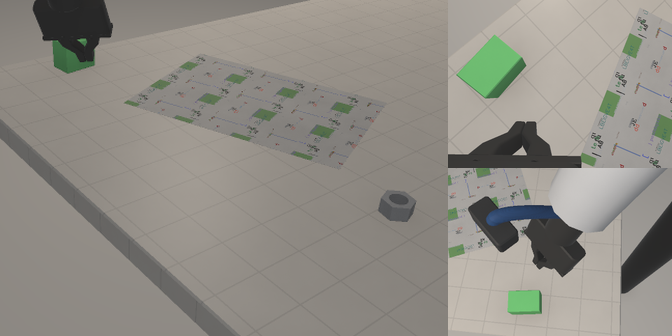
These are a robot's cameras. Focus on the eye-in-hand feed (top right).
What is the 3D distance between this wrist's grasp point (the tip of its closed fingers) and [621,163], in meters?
0.128

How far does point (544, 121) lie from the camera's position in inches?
7.06

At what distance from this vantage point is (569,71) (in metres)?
0.187

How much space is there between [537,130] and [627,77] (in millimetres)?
128

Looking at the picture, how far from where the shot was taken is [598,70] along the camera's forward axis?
0.629ft

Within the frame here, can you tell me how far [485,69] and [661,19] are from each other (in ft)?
0.743

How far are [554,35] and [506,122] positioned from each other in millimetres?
118

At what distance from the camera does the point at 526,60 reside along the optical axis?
0.182 meters

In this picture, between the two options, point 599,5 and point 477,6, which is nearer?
point 599,5

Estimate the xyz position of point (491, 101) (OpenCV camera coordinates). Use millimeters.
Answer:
(-77, 20, 174)

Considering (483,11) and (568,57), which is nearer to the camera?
(568,57)

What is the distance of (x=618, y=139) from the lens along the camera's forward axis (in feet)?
0.617

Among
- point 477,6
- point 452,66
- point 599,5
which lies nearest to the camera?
point 452,66

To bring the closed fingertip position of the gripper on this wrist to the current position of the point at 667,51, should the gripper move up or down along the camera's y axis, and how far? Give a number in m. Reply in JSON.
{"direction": "up", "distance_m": 0.083}

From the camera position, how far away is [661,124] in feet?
0.643

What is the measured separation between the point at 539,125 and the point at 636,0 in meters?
0.205

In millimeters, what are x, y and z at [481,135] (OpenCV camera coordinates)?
(-87, 56, 170)

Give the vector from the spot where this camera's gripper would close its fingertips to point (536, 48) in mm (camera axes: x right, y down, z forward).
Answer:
(2, -83, 46)

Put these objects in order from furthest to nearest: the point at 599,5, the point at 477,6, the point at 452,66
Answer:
1. the point at 477,6
2. the point at 599,5
3. the point at 452,66

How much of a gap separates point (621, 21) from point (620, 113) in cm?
11.8

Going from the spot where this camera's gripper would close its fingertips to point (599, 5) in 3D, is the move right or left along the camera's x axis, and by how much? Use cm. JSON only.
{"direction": "right", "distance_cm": 8.1}

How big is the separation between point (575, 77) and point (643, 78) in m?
0.090

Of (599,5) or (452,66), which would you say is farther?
(599,5)

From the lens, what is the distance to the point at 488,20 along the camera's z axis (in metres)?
0.790

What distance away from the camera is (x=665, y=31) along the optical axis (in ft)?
0.677

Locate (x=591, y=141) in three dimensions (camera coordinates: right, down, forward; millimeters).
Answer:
(38, 69, 184)

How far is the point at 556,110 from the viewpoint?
0.597 ft
